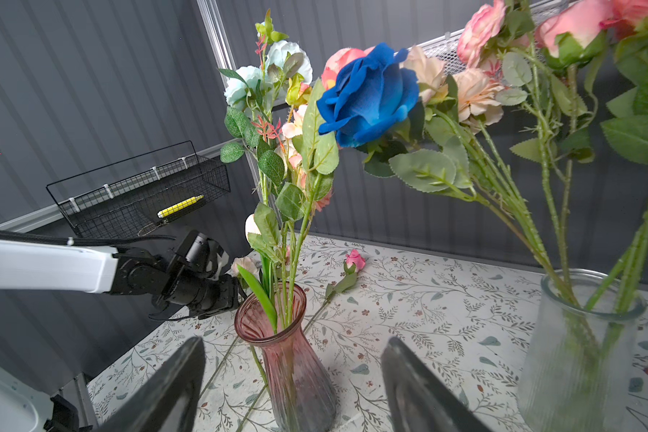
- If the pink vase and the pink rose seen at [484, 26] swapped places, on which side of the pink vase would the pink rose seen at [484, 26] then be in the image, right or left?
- left
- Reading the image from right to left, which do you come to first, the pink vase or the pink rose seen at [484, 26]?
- the pink rose
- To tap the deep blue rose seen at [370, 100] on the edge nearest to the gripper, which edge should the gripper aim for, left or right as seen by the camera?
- left
